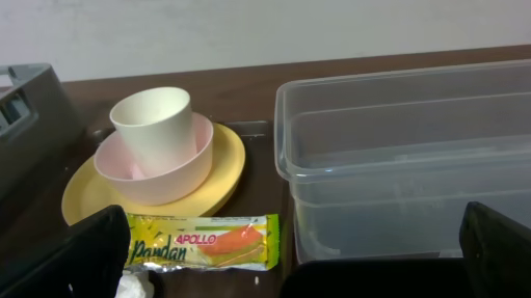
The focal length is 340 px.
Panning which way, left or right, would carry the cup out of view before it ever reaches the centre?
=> right
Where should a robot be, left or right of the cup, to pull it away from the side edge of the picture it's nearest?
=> right
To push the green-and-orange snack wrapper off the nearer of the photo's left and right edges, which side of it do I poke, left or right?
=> right
